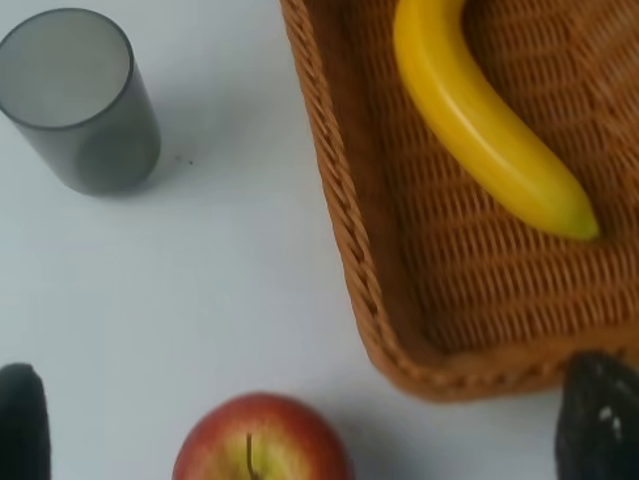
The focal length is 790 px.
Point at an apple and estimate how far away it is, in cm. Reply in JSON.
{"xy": [263, 451], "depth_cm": 34.6}
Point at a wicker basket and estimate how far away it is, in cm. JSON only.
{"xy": [325, 134], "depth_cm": 41.7}
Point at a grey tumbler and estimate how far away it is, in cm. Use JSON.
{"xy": [76, 101], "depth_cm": 40.2}
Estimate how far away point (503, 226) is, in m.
0.450
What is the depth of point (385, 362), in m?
0.365
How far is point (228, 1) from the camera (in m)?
0.534
